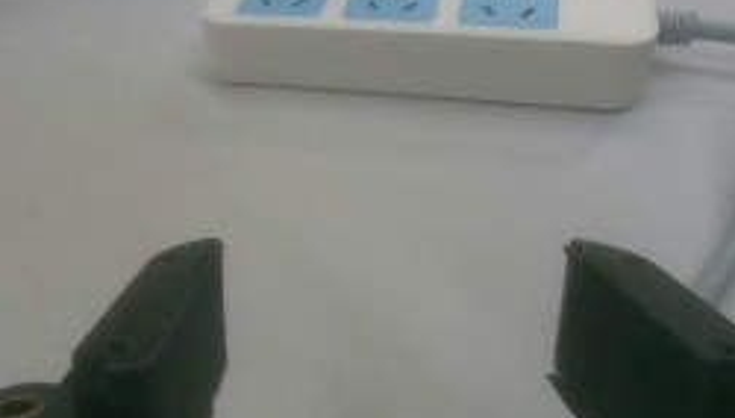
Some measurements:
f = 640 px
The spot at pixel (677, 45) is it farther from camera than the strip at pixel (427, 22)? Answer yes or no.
yes
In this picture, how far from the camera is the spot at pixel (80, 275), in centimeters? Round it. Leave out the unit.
20
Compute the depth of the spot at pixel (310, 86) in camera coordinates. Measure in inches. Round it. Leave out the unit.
10
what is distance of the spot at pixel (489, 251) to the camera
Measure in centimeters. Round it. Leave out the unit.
20
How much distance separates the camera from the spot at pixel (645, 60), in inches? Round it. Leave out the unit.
9
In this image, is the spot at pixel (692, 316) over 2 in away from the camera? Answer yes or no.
yes
